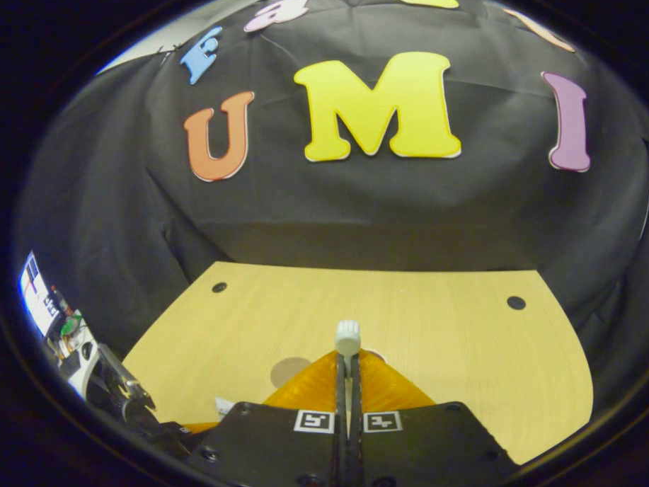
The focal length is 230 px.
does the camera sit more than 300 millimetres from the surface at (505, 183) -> Yep
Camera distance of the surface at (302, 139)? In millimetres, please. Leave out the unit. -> 510
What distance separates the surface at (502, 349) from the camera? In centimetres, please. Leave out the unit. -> 30.2
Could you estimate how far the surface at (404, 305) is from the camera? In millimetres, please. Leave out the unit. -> 489
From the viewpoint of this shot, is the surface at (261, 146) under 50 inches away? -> Yep
